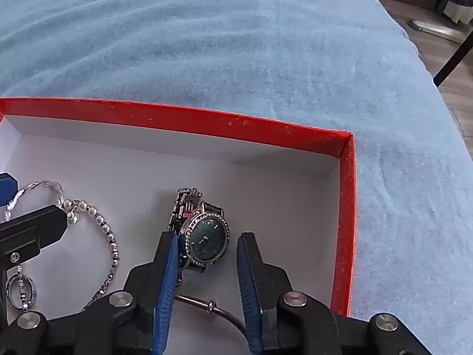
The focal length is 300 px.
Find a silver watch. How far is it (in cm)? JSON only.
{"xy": [201, 226], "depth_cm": 12.5}
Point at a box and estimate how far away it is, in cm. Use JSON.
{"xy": [283, 181], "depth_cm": 14.3}
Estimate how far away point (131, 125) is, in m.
0.143
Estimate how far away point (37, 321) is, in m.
0.063
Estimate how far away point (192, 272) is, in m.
0.129
